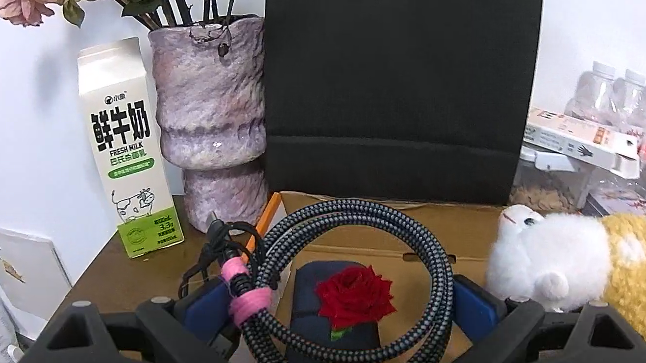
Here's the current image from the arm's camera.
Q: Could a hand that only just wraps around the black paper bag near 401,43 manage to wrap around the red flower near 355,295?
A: Yes
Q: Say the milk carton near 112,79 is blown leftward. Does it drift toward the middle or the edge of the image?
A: The edge
